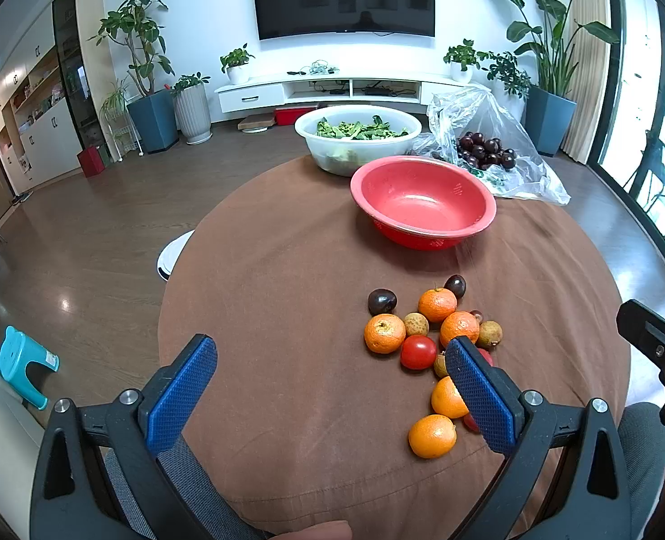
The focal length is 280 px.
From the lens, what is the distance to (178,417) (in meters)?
0.07

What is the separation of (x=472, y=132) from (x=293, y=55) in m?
1.95

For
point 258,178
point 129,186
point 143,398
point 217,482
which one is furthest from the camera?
point 129,186

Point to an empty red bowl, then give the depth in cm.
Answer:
(422, 202), 40.7 cm

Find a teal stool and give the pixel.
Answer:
[24, 364]

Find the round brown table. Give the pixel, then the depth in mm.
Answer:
(294,285), 312 mm

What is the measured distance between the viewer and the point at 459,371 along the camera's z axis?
93mm

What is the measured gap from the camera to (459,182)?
1.230 feet

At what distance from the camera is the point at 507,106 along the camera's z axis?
1.49 meters

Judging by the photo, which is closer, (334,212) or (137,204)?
(334,212)

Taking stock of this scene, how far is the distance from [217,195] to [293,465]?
141.7 cm

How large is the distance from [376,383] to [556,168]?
2.29m

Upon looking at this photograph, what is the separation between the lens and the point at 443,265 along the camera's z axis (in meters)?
0.32

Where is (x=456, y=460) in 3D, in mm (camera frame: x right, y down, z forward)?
(103, 159, 174)

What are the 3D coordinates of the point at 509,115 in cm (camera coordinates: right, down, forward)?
(33.6, -28.7, 38.5)

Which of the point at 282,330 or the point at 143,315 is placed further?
the point at 143,315

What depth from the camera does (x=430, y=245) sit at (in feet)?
1.03

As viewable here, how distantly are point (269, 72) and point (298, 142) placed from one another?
78.9 centimetres

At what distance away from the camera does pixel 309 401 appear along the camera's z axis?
0.22m

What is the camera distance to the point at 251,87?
65.26 inches
